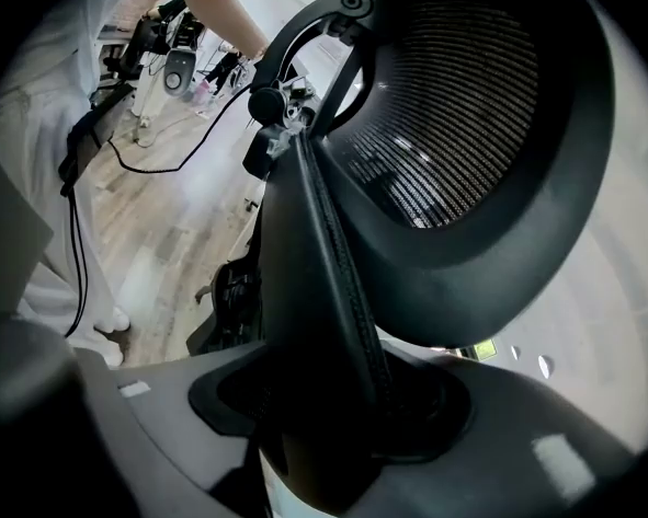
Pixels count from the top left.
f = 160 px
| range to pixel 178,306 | 70.4 centimetres |
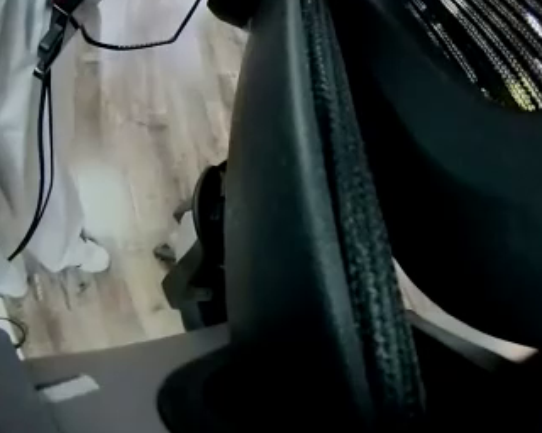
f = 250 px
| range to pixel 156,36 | 129.7 centimetres |
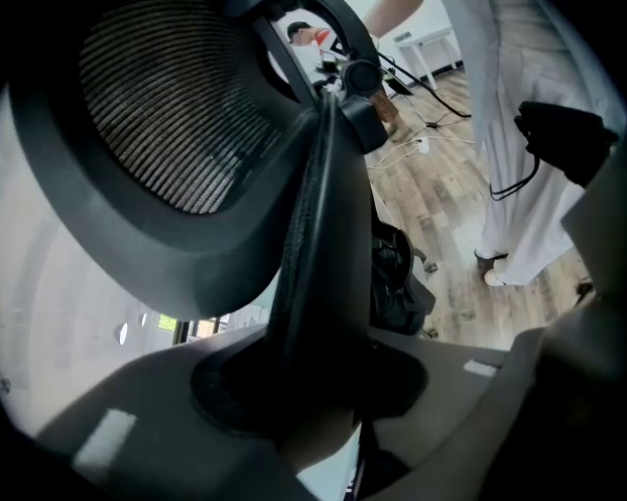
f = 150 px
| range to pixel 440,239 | 82.3 centimetres |
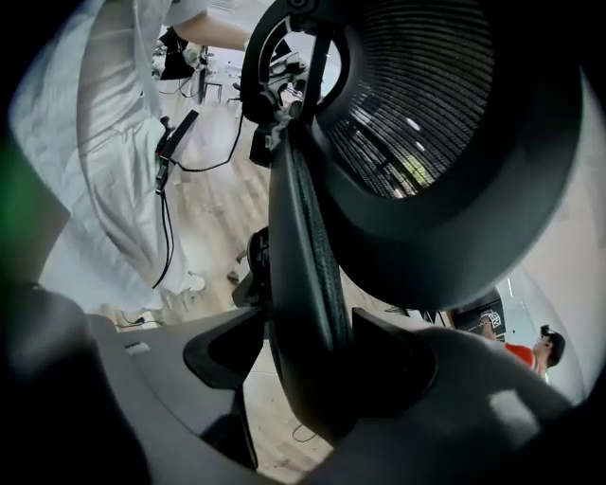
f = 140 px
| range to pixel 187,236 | 89.6 centimetres |
